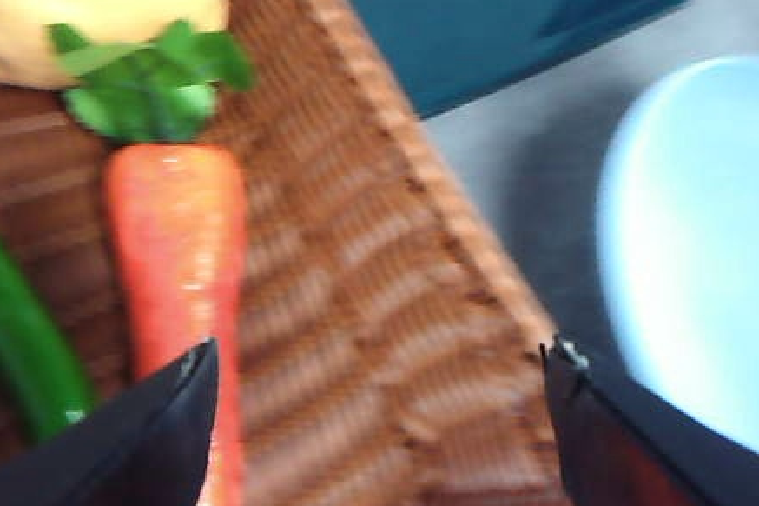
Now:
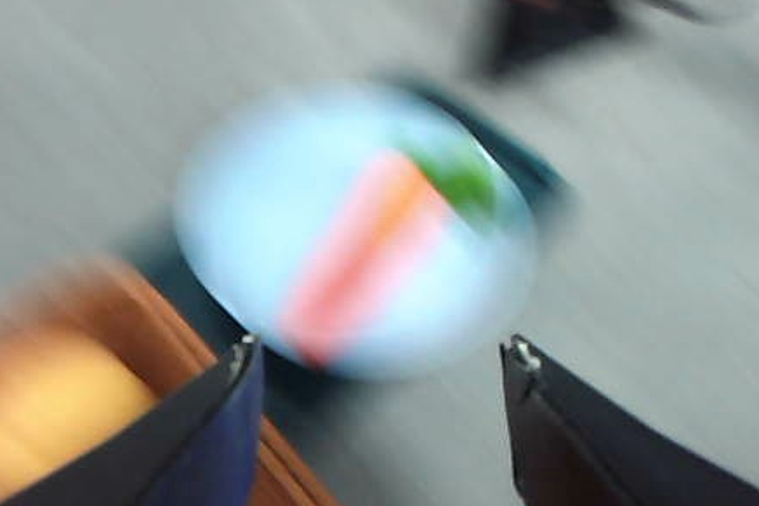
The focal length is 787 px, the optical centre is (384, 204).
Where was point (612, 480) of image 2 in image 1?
on the gripper
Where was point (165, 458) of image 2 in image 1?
on the gripper
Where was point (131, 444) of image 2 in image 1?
on the gripper
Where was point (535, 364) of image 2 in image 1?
on the gripper
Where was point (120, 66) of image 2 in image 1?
out of view
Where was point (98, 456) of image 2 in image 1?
on the gripper
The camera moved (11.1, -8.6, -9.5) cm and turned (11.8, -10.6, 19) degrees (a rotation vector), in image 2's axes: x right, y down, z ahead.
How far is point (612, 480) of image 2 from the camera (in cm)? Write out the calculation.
In image 1: it moves with the camera, so can't triangulate
Depth ≈ 8.6 cm
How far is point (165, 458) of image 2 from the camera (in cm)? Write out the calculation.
In image 1: it moves with the camera, so can't triangulate
Depth ≈ 9.0 cm
